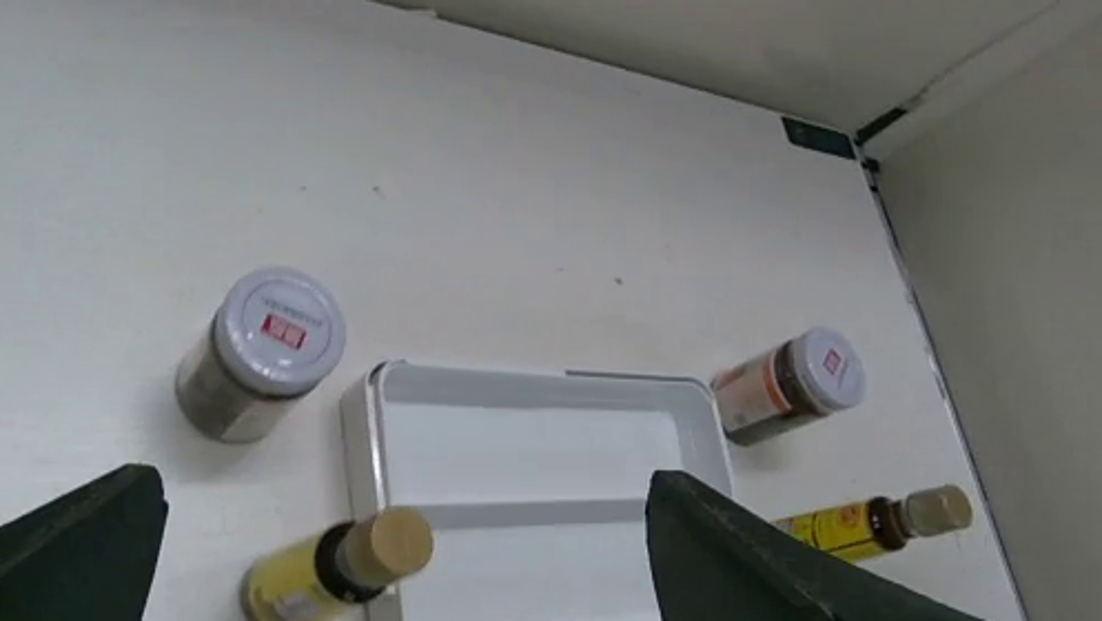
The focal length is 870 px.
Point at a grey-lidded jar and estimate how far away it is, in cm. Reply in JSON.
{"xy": [273, 342], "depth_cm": 40.9}
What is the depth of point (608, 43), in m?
0.759
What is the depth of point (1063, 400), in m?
0.833
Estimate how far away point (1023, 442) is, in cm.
86.2
